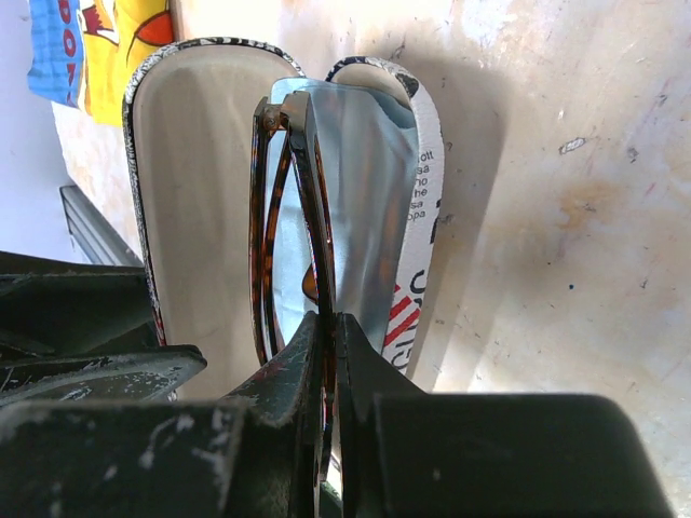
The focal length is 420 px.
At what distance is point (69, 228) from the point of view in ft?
2.052

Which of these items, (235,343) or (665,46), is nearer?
(665,46)

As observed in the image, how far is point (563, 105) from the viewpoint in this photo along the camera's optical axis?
3.97 inches

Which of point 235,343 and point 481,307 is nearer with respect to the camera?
point 481,307

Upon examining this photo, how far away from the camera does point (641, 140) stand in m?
0.092

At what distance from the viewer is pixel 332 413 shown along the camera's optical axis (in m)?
0.113

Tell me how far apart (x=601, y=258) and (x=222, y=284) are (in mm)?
127

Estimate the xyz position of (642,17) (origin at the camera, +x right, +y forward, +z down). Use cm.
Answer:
(6.1, 8.6, -5.0)

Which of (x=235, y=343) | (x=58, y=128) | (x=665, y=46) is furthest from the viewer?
(x=58, y=128)

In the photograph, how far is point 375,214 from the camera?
136 millimetres

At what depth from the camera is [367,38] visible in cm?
13.8

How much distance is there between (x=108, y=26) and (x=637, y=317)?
12.23 inches

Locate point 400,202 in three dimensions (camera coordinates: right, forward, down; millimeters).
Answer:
(16, 128, -18)

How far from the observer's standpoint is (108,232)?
48.3cm

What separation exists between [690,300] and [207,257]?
0.141 metres

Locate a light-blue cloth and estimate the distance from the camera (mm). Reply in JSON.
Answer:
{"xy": [373, 182], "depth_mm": 133}

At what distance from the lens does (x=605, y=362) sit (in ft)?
0.365

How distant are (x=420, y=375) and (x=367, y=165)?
0.084m
